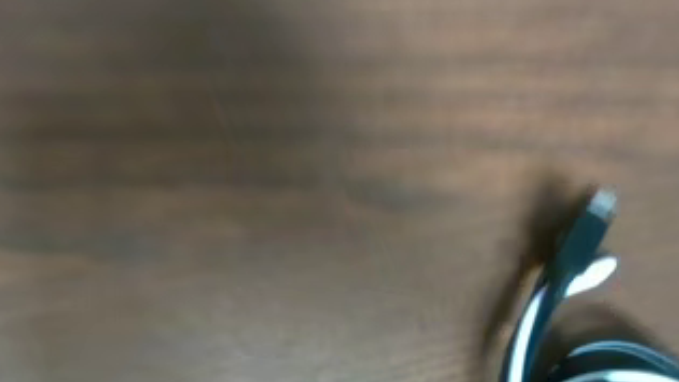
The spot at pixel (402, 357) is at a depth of 22 centimetres.
